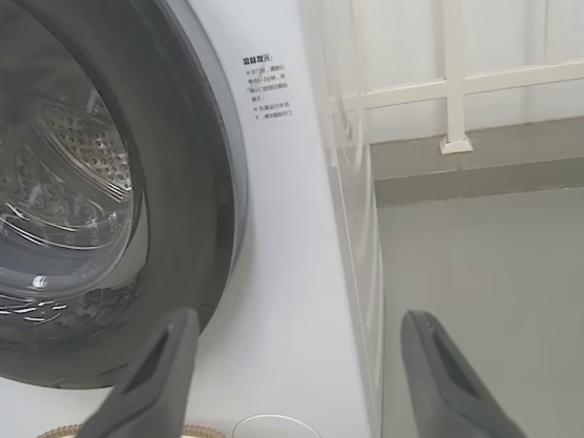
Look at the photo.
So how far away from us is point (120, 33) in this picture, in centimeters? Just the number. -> 35.1
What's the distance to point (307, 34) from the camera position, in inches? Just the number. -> 15.1
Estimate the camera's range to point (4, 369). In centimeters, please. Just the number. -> 54.5
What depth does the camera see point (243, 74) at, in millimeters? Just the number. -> 398
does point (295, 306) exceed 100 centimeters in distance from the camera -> no
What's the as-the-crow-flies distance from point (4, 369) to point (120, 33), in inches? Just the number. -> 15.7
